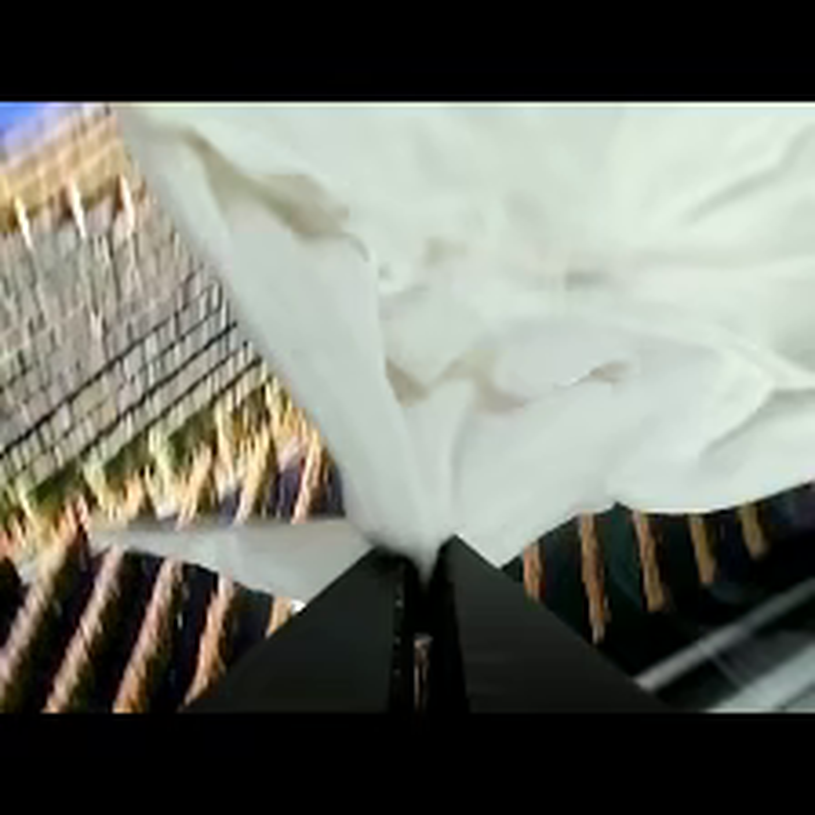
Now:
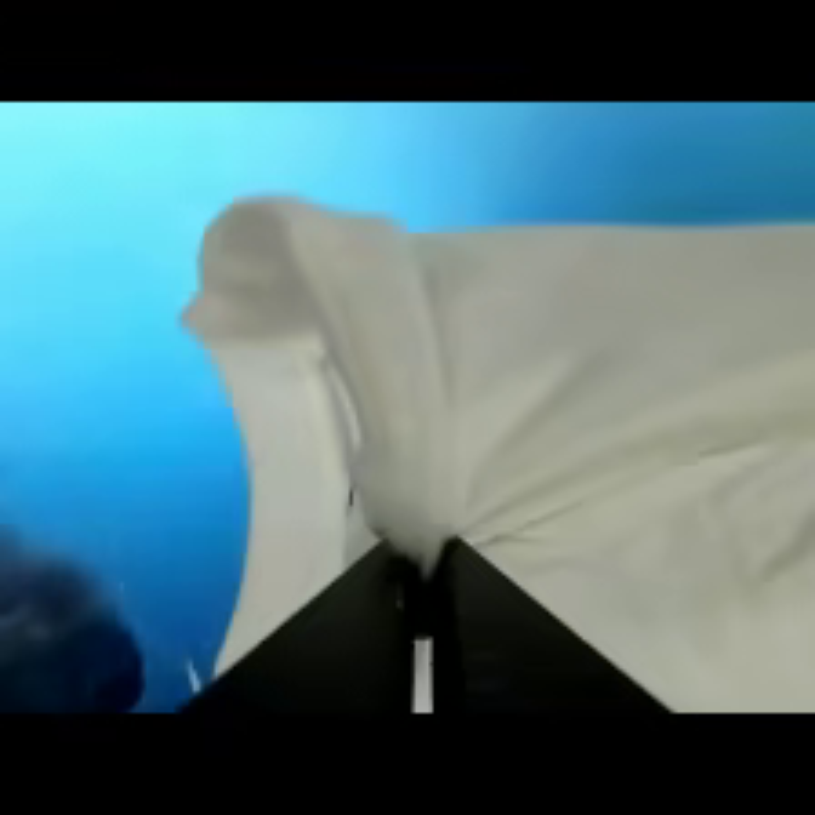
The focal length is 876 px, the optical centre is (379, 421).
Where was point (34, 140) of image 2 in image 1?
out of view
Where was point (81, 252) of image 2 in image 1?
out of view
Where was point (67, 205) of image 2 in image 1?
out of view
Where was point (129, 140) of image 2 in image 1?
out of view
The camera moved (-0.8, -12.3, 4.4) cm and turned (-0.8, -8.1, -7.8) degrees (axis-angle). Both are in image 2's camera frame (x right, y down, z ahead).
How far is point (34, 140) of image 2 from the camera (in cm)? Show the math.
In image 1: out of view, so can't triangulate
Depth by eye ≈ 23.6 cm
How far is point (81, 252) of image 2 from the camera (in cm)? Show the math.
In image 1: out of view, so can't triangulate
Depth by eye ≈ 24.5 cm
